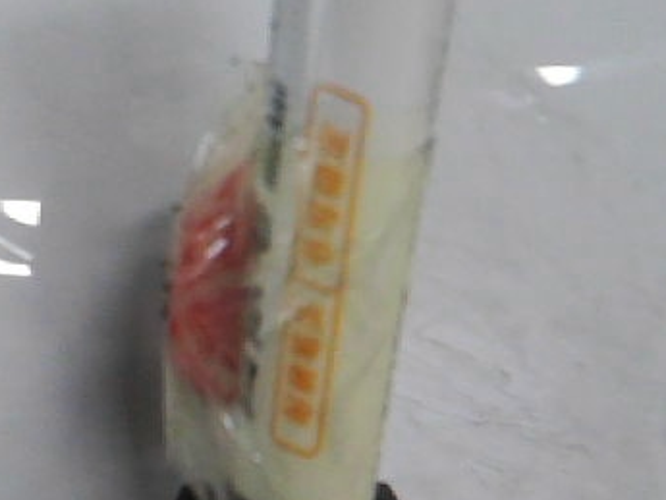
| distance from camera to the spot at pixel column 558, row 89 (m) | 0.166 |
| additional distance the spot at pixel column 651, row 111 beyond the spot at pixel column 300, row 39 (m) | 0.091 |
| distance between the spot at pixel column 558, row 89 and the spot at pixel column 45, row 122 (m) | 0.087 |
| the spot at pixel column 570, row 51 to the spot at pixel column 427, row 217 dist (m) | 0.039 |
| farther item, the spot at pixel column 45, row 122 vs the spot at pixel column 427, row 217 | spot at pixel column 427, row 217 |
